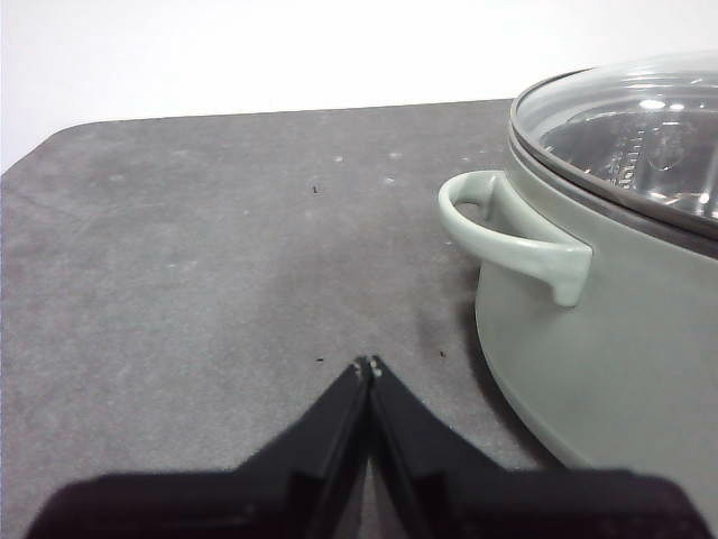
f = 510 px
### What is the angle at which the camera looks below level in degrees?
About 33 deg

